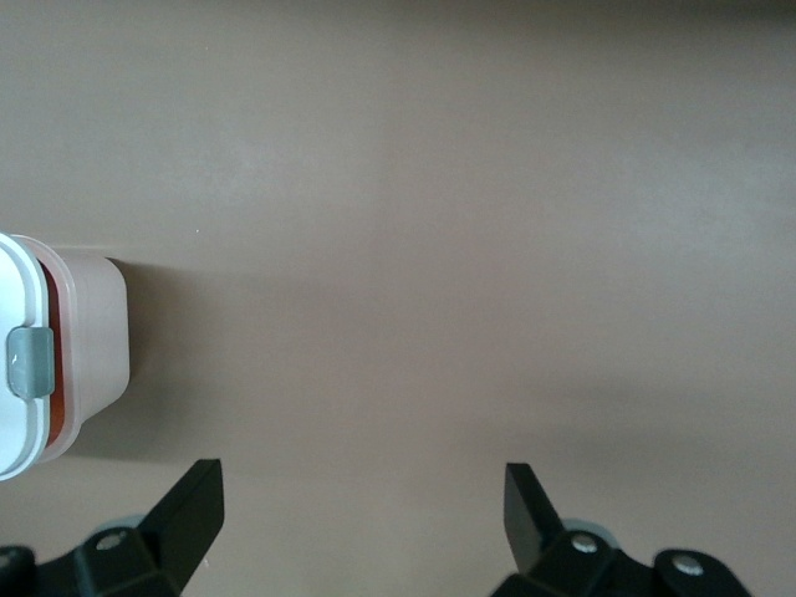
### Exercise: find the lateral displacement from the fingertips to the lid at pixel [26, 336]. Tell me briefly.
33.6 cm to the left or so.

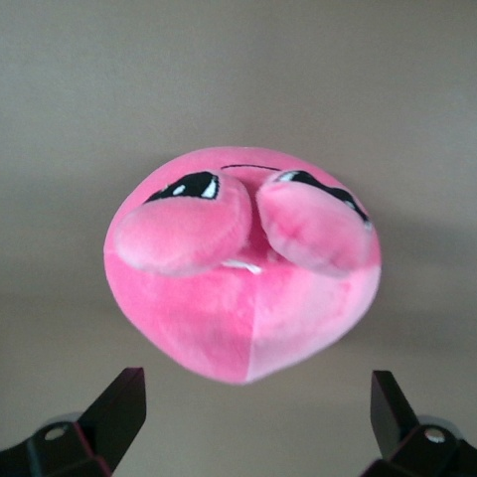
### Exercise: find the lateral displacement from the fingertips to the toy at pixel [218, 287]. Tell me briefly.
2.5 cm to the left or so.

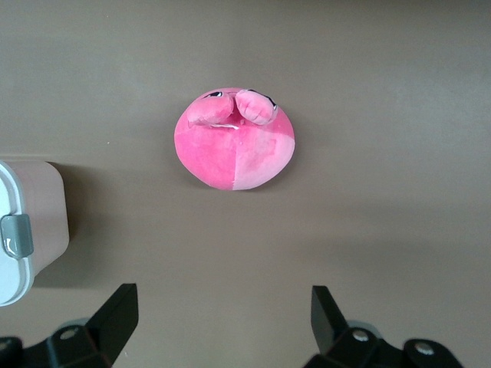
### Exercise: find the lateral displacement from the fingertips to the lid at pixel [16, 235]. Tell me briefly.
31.6 cm to the left or so.

